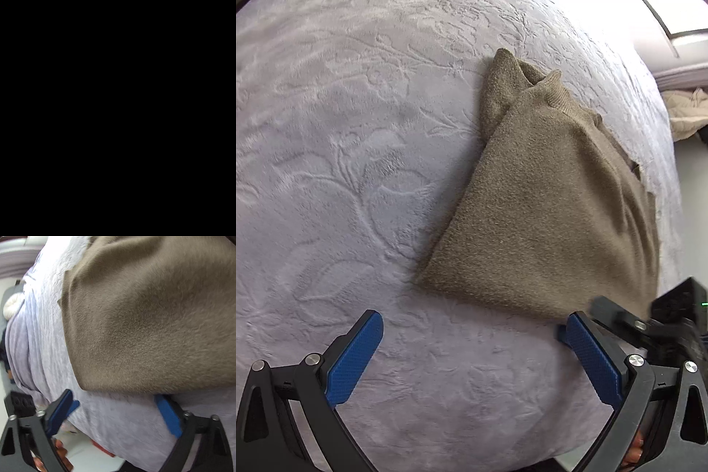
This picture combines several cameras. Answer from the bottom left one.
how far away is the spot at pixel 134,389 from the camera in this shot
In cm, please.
10.0 cm.
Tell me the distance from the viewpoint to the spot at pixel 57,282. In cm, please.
25.6 cm.
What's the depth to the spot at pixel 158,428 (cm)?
9.8 cm.
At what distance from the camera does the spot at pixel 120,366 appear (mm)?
115 mm.
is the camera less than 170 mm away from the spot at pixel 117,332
Yes.
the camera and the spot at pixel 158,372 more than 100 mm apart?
No.
